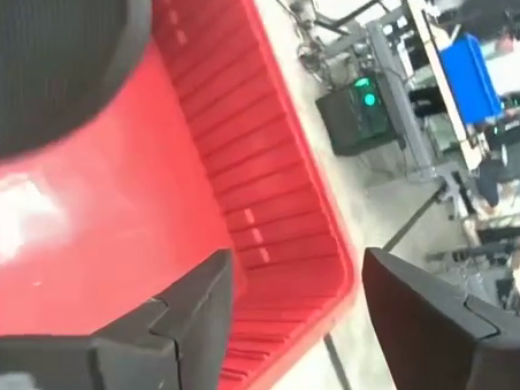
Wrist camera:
### pointing at the held slide located at (x=10, y=67): required horizontal and vertical move
Left 7.7 cm / up 5.3 cm.

### How far forward of the tool tip is the held slide located at (x=10, y=67), along the tool axis?
0.6 cm.

